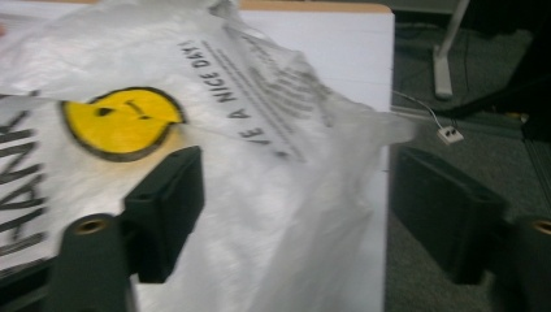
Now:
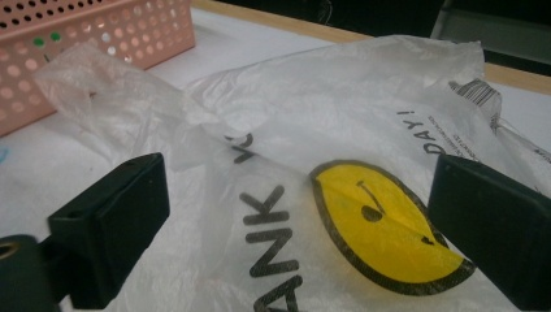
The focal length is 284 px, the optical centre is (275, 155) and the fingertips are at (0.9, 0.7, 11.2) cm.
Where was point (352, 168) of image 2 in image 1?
[126, 93]
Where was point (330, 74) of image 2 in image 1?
[118, 25]
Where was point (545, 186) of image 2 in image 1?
[264, 76]
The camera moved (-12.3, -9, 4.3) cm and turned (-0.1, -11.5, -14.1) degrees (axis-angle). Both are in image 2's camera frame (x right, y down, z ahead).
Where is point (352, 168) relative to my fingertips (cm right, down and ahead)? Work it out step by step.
Match in image 1: (126, 93)
Lens distortion: small
Without the rotation = (126, 93) rotated by (0.1, 11.5, 14.1) degrees = (210, 72)
Parallax in x = 210 - 352 = -142 px
Pixels from centre = 210 - 275 = -65 px
Depth = (focal length × move right - pixels from centre × move ahead) / parallax = (284 × (-12.3) - (-65) × 4.3) / (-142) = (-3493.2 - (-279.5)) / (-142) = -3213.7 / (-142) = 22.6 cm
Right of the camera = (x - centre x) × depth / focal length = (352 - 275) × 22.6 / 284 = 6.1 cm
Down from the camera = (y - centre y) × depth / focal length = (168 - 155) × 22.6 / 284 = 1.0 cm
Offset = (right, down, depth) - fingertips = (6.1, 1.0, 22.6) - (0.9, 0.7, 11.2) = (5.2, 0.3, 11.4) cm
Between the fingers? no
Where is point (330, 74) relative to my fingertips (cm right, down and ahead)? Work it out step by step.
Match in image 1: (118, 25)
Lens distortion: small
Without the rotation = (118, 25) rotated by (0.1, 11.5, 14.1) degrees = (218, 9)
Parallax in x = 218 - 330 = -112 px
Pixels from centre = 218 - 275 = -57 px
Depth = (focal length × move right - pixels from centre × move ahead) / parallax = (284 × (-12.3) - (-57) × 4.3) / (-112) = (-3493.2 - (-245.1)) / (-112) = -3248.1 / (-112) = 29.0 cm
Right of the camera = (x - centre x) × depth / focal length = (330 - 275) × 29.0 / 284 = 5.6 cm
Down from the camera = (y - centre y) × depth / focal length = (74 - 155) × 29.0 / 284 = -8.3 cm
Offset = (right, down, depth) - fingertips = (5.6, -8.3, 29.0) - (0.9, 0.7, 11.2) = (4.7, -9.0, 17.8) cm
Between the fingers? no
